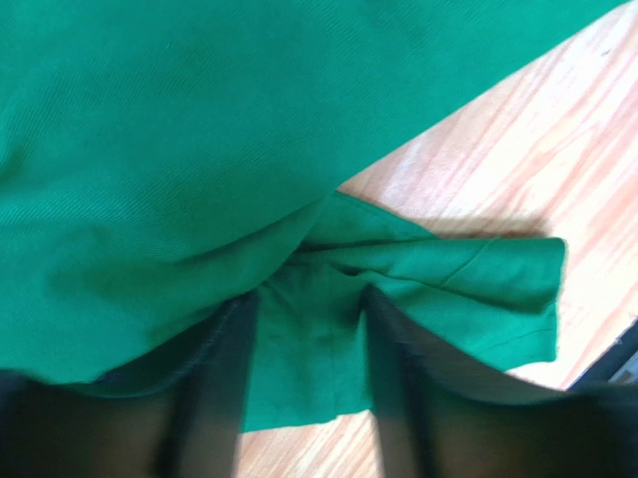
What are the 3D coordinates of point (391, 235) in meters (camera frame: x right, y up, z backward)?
(0.025, 0.001, -0.152)

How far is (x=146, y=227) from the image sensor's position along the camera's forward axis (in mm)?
124

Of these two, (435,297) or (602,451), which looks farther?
(435,297)

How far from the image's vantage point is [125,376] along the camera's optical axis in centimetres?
7.1

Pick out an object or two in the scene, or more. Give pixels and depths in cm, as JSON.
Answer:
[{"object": "bunched sleeve", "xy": [450, 283], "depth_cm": 15.6}]

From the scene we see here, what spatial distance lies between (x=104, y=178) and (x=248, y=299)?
0.054m

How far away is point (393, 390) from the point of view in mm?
99

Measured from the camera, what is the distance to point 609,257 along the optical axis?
165 mm

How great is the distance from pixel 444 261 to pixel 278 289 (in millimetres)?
59

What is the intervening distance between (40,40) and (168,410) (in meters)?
0.109

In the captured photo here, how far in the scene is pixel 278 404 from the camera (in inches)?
6.48

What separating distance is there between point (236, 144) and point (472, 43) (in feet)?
0.239

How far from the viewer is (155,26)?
116 mm

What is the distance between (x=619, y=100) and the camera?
13.8 centimetres

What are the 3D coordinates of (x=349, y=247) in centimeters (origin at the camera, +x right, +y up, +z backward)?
(1.1, -0.3, -15.1)

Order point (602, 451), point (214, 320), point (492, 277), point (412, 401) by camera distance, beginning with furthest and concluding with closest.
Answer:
point (492, 277) → point (214, 320) → point (412, 401) → point (602, 451)

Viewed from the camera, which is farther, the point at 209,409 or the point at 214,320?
the point at 214,320

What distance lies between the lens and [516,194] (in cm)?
15.2
